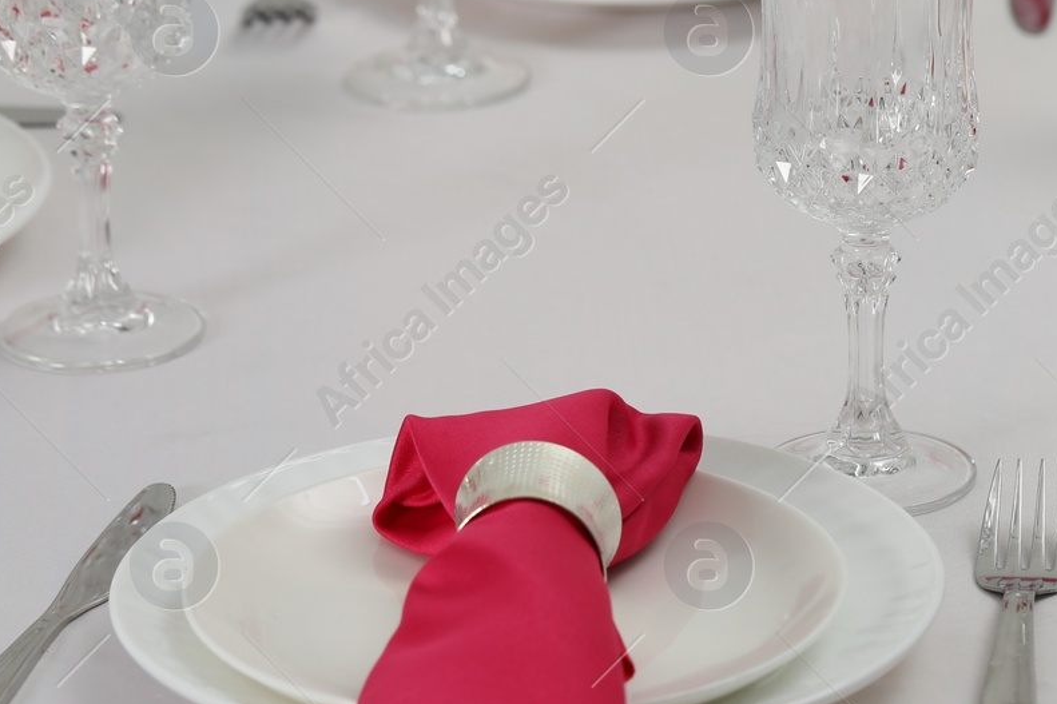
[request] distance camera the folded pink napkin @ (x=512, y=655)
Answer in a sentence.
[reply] The distance between the lens and the folded pink napkin @ (x=512, y=655) is 86.7 cm.
